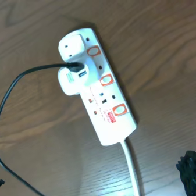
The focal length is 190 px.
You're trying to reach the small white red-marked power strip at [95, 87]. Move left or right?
right
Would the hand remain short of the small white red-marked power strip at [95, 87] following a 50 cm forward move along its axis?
no
